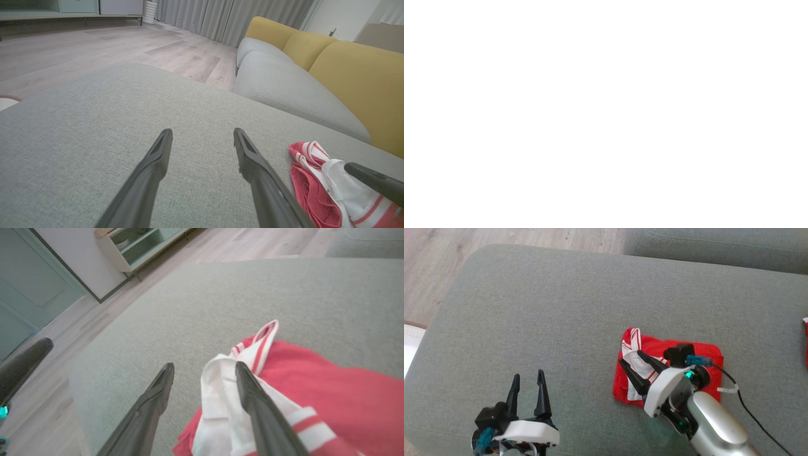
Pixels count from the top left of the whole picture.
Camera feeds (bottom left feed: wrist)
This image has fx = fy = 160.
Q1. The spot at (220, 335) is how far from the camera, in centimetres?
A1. 23.3 cm

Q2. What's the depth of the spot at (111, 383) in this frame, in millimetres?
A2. 292 mm

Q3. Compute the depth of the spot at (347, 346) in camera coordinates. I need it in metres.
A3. 0.146 m

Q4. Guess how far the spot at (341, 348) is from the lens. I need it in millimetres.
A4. 148 mm

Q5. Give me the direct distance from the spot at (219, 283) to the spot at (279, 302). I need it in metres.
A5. 0.166 m

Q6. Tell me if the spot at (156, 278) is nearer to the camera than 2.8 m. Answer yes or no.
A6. yes

